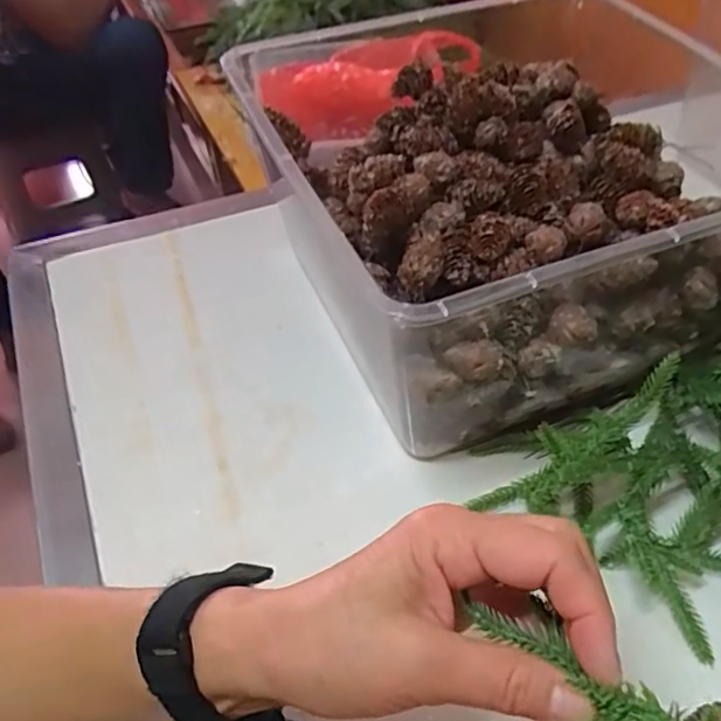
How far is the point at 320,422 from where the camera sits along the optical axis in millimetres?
430

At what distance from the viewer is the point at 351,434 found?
0.422m

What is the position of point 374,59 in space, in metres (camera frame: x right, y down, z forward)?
(0.029, -0.474, 1.097)

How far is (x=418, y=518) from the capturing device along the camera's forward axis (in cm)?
22.5

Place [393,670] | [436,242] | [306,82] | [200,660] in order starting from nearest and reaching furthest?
[393,670]
[200,660]
[436,242]
[306,82]

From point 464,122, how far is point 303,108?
2.226 ft

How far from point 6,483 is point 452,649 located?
171.7 cm

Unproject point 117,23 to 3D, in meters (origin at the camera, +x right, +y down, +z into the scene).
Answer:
(-0.480, -0.664, 1.417)

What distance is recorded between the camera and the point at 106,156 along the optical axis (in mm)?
2015

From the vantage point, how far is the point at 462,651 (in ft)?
0.654

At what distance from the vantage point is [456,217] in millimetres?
407

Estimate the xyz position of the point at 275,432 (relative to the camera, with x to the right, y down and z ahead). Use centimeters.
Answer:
(-5.4, 5.0, 43.1)

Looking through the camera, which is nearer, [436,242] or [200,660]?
[200,660]

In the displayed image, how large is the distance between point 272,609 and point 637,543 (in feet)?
0.645

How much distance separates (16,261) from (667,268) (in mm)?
498

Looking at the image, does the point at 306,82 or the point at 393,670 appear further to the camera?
the point at 306,82

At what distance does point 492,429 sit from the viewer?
404mm

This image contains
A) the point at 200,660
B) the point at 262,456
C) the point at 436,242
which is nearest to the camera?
the point at 200,660

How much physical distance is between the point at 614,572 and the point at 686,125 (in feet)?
1.514

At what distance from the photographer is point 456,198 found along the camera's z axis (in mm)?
416

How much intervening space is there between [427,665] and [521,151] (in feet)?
1.145

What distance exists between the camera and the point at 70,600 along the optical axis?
0.284 m
